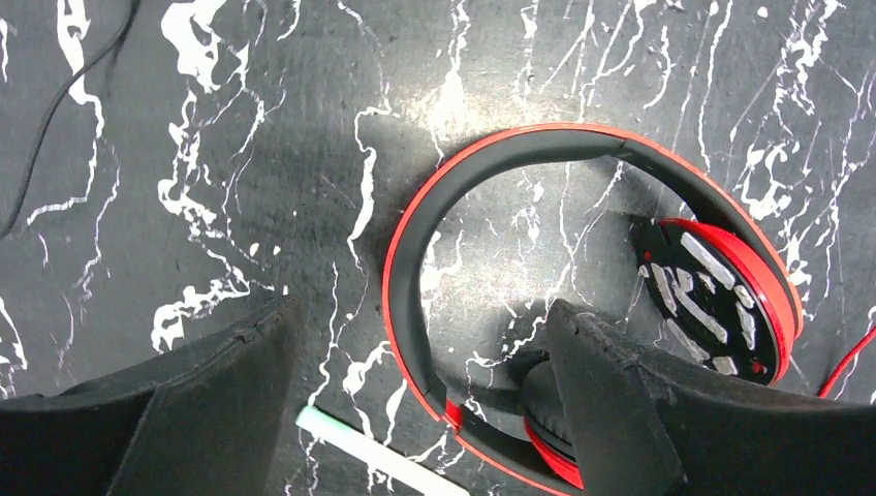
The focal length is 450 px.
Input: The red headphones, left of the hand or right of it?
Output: right
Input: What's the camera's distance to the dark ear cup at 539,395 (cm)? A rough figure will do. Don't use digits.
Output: twenty-two centimetres
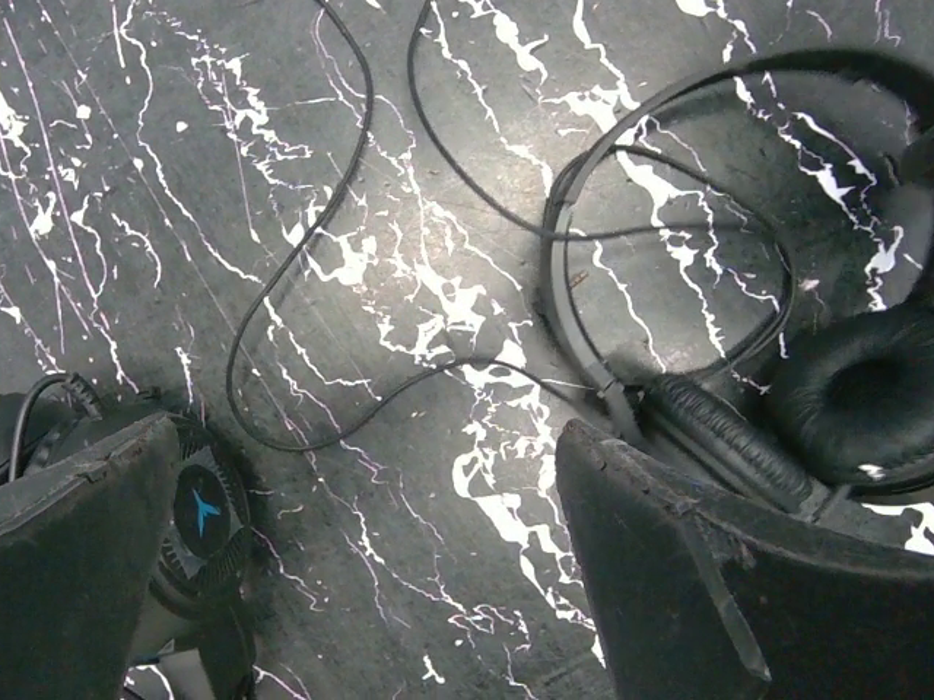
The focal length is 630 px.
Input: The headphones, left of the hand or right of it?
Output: right
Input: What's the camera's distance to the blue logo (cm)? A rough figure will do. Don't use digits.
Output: twenty-five centimetres
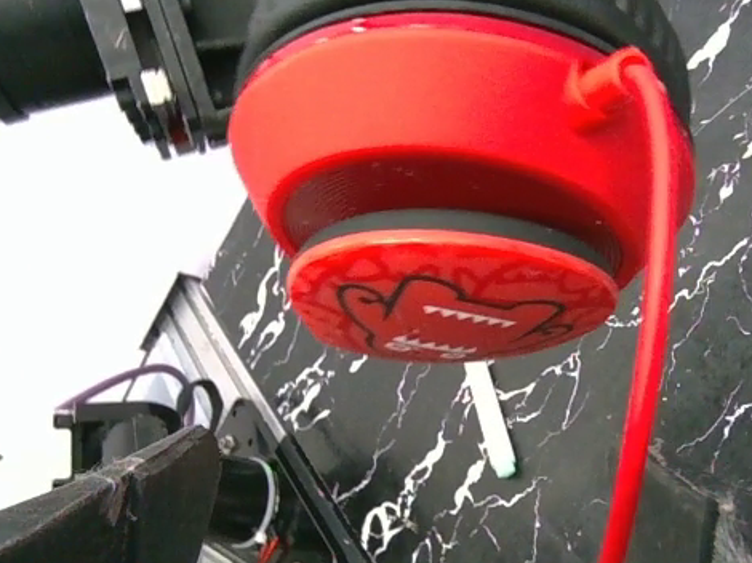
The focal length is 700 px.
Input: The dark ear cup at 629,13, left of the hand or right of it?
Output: right
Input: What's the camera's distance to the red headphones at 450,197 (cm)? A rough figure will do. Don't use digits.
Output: eleven centimetres
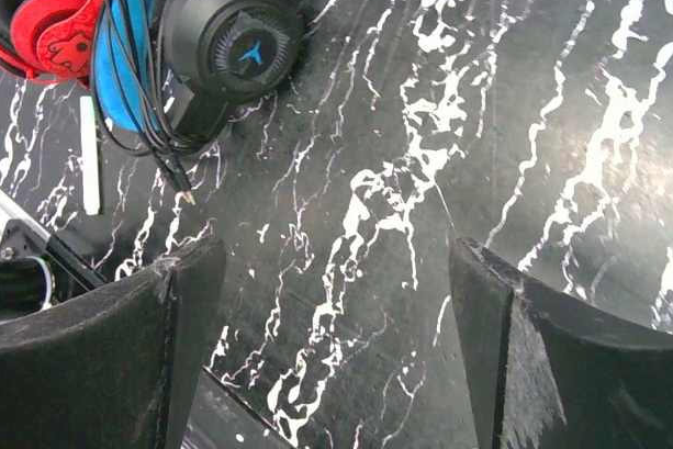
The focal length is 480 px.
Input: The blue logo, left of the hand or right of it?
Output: left
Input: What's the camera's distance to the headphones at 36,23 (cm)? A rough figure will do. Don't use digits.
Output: forty-two centimetres
